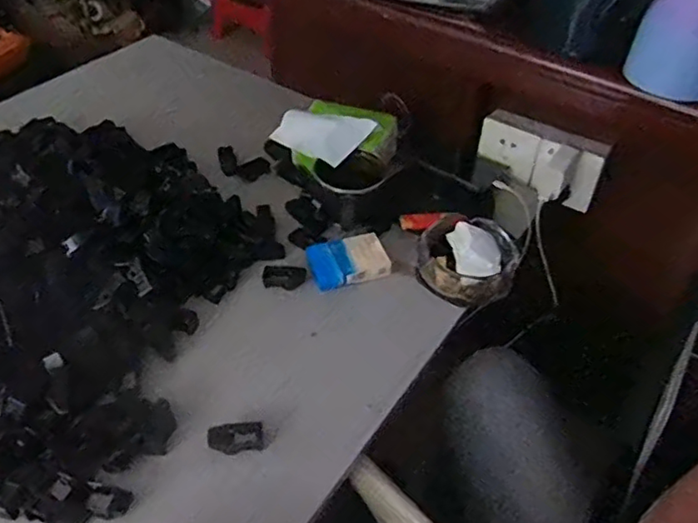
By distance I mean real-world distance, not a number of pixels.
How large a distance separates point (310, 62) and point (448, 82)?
237mm

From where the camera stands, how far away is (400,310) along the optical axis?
69.0 cm

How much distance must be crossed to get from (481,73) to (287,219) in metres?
0.314

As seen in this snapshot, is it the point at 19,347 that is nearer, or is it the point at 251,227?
the point at 19,347

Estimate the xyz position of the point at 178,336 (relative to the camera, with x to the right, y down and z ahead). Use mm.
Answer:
(-181, 79, 648)

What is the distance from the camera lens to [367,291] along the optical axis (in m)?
0.701

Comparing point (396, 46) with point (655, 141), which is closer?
point (655, 141)

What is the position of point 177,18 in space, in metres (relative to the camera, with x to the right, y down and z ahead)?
(-0.614, -0.871, 2.182)

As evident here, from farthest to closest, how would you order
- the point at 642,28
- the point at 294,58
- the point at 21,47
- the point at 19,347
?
the point at 21,47, the point at 294,58, the point at 642,28, the point at 19,347

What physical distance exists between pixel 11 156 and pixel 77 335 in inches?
10.19

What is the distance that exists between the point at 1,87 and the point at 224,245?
138.8 centimetres

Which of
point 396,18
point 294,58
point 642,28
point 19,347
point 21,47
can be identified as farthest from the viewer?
point 21,47

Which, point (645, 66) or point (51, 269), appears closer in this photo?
point (51, 269)

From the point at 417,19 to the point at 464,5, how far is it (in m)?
0.063

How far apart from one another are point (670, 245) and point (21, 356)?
2.611 ft

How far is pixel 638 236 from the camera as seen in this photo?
84.9cm

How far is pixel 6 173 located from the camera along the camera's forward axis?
68.7 centimetres

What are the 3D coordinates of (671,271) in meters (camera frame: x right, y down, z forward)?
(0.451, 0.015, 0.850)

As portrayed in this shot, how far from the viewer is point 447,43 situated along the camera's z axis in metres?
0.763

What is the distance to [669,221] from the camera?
2.642 feet

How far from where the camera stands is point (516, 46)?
711mm

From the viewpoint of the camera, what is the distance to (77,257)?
0.632m

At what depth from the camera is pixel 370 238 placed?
2.424 feet
